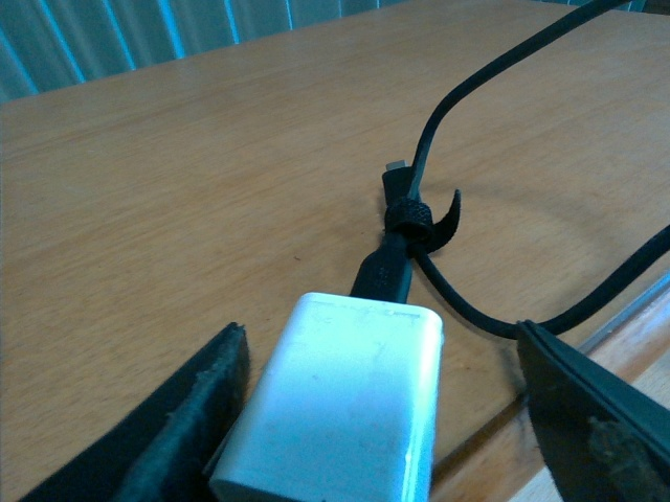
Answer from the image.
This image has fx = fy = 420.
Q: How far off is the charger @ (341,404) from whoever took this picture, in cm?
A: 8.1 cm
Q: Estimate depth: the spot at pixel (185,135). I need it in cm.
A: 27.4 cm
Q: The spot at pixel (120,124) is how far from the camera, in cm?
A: 30.4 cm
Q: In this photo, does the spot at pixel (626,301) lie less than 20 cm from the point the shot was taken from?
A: yes
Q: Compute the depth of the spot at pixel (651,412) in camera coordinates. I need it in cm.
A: 6.6 cm
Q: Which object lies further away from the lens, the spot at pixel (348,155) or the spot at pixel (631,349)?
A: the spot at pixel (348,155)
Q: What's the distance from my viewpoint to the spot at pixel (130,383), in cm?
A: 12.0 cm
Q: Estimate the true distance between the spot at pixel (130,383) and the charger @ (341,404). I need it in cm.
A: 7.3 cm
